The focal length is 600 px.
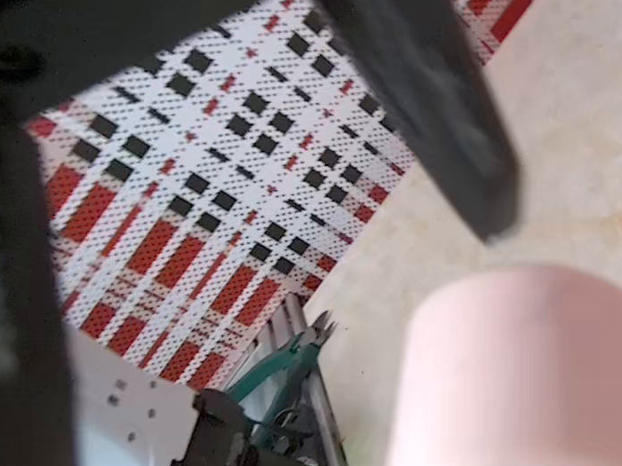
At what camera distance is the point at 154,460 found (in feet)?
1.46

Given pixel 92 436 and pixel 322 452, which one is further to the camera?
pixel 322 452

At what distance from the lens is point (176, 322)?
33.07 inches

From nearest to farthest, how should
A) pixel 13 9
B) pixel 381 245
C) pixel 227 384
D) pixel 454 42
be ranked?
pixel 454 42, pixel 13 9, pixel 381 245, pixel 227 384

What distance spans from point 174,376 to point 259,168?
0.28 meters

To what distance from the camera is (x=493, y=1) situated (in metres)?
0.74

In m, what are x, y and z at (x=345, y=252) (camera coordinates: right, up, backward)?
(0.048, -0.023, -0.761)

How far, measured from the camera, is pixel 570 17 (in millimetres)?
588

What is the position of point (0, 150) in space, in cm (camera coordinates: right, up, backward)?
(-4.2, 1.1, -11.0)

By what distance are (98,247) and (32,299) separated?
73.2cm

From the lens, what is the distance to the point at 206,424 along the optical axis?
48.1 centimetres

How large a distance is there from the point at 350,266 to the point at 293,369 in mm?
128

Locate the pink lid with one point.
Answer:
[528, 407]

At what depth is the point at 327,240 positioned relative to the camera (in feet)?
2.72

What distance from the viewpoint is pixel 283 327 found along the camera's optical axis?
80.5 centimetres

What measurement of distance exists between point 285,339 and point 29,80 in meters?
0.67

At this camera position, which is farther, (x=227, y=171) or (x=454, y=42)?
(x=227, y=171)

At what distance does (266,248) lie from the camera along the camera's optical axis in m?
0.82
